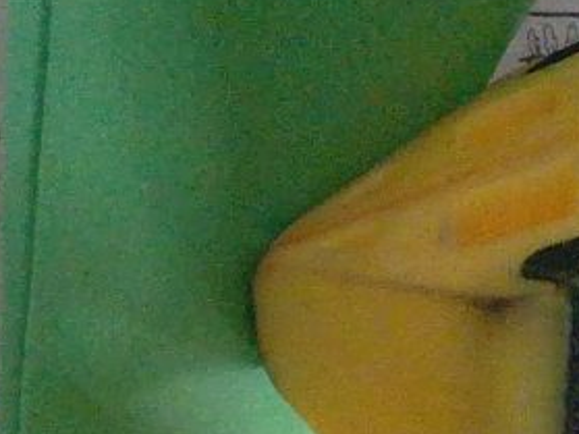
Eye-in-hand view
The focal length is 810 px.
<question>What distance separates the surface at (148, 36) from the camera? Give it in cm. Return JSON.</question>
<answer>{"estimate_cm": 7.0}</answer>
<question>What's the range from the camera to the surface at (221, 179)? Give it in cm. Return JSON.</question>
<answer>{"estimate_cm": 7.7}</answer>
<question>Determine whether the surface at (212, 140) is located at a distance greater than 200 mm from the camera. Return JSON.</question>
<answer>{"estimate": false}</answer>
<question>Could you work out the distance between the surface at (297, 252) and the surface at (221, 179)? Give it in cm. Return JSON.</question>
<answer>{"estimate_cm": 1.0}</answer>
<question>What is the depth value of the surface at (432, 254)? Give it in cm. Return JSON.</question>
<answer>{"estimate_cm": 6.1}</answer>
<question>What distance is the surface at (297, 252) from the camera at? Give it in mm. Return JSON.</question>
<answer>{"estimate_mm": 76}</answer>
